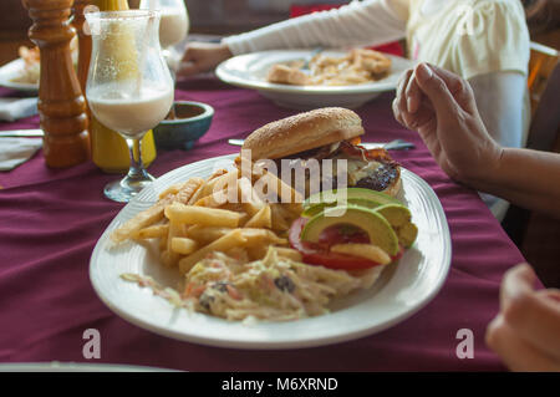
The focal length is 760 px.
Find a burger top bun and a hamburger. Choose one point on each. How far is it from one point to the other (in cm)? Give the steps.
Burger top bun: pixel (303, 132), depth ~ 69.1 cm
Hamburger: pixel (325, 146), depth ~ 71.2 cm
Offset in the image plane ~ 2.4 cm
Depth offset = 71.2 - 69.1 = 2.1 cm
Distance = sqrt(offset in the image plane**2 + depth offset**2) = sqrt(2.4**2 + 2.1**2) = 3.2 cm
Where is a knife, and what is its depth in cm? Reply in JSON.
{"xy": [367, 144], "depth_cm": 79.5}
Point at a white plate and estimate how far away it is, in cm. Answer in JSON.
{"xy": [291, 334], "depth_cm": 50.0}
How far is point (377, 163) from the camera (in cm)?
70.6
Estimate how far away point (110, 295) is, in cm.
53.1
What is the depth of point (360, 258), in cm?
55.1
